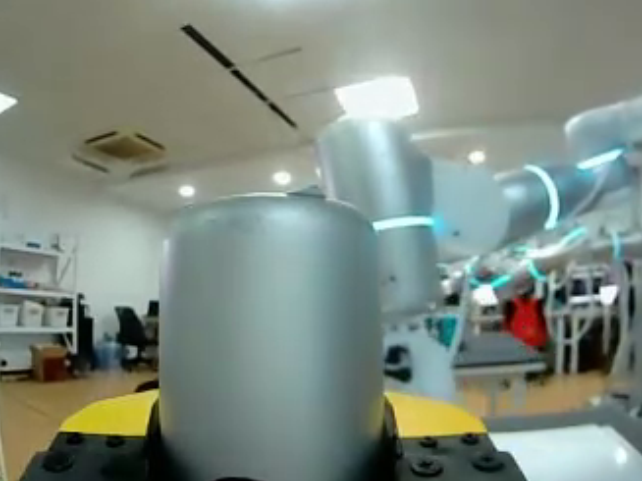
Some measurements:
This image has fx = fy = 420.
> How far is the silver inspection probe located at (271, 403) to point (299, 97) (feet)? Round it. Leave out the unit.
11
> For point (303, 42) and the silver inspection probe located at (271, 403), how much farther from the camera is the first (feet)? Round it. Leave out the unit.
8
> Where along the depth axis is point (403, 75), counting from the camera (feet)? Round it. Leave out the unit.
10
> Estimate how far from the lens point (26, 395) is. Answer in feet. Round it. Leave out the unit.
9
> Say whether point (126, 197) is located less than 30 feet from the camera that shot this. Reply YES or NO.
YES
